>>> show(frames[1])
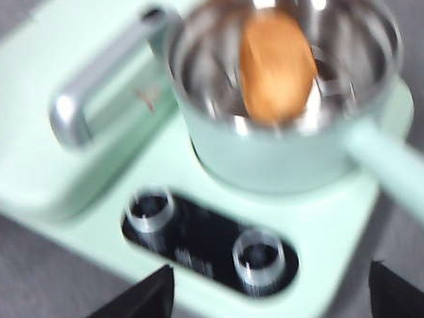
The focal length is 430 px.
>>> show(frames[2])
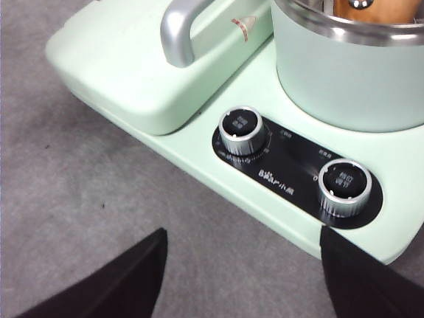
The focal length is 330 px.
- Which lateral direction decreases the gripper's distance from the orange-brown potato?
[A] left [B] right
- B
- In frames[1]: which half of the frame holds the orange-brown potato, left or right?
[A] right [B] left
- A
